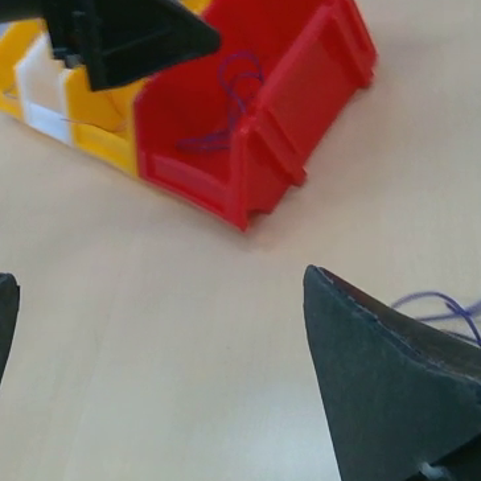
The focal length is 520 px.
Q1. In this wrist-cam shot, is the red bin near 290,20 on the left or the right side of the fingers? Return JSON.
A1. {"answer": "right"}

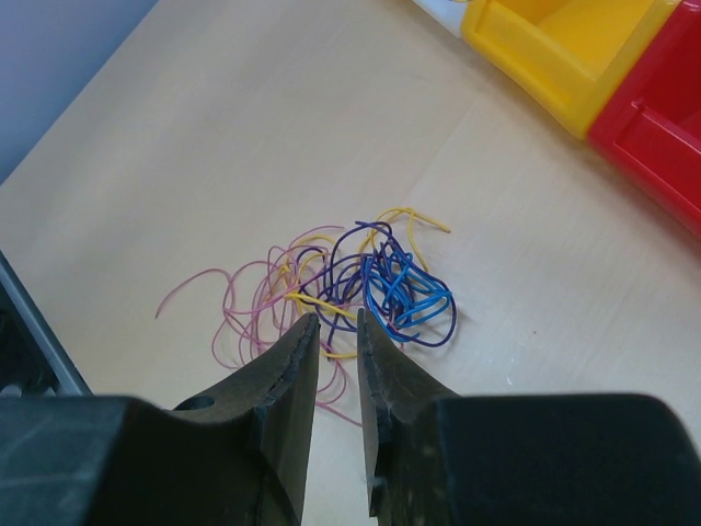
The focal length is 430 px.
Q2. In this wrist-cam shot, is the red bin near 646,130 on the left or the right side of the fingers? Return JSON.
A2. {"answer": "right"}

